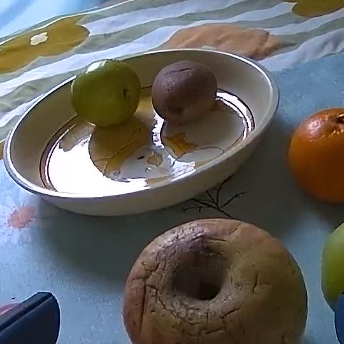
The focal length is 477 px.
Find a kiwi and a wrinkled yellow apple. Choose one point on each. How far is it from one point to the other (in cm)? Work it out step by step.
Kiwi: at (185, 91), depth ≈ 33.9 cm
Wrinkled yellow apple: at (215, 303), depth ≈ 16.6 cm
Gap in the image plane ≈ 11.3 cm
Depth gap = 33.9 − 16.6 = 17.3 cm
Total distance = √(gap in the image plane² + depth gap²) = √(11.3² + 17.3²) = 20.7 cm
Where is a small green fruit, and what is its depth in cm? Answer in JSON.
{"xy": [105, 93], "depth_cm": 34.8}
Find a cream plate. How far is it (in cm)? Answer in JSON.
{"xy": [142, 198], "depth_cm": 26.5}
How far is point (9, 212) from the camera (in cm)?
32.3
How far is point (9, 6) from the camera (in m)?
1.453
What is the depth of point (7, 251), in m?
0.291
